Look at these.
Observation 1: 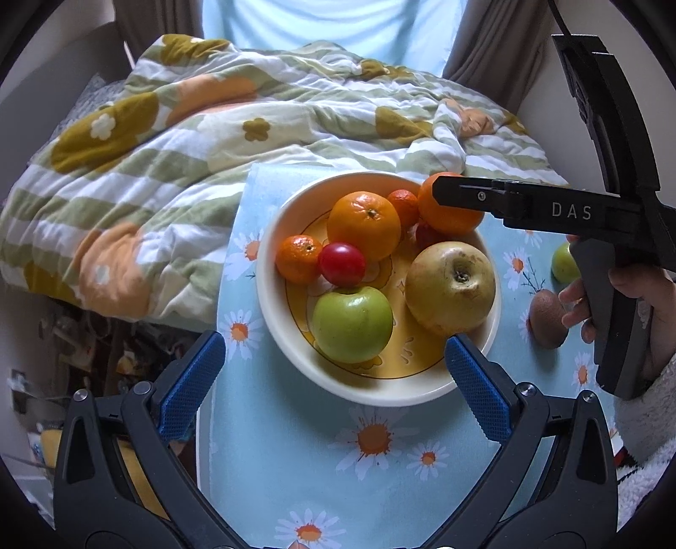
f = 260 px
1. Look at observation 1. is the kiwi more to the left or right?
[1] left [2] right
[2]
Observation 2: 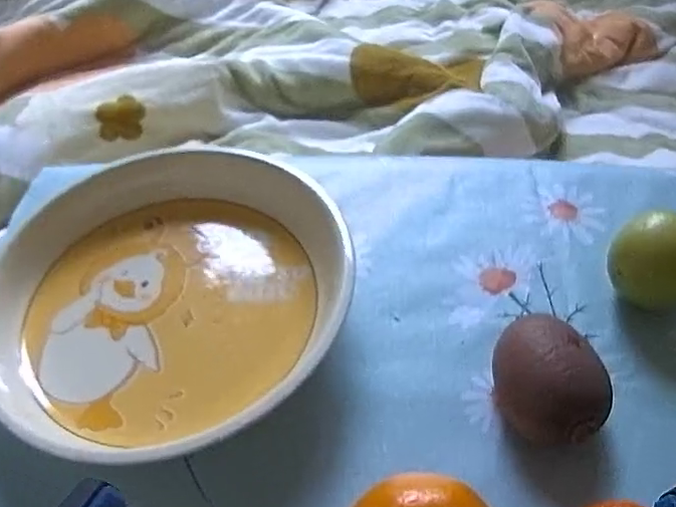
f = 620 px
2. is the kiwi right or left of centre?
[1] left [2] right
[2]
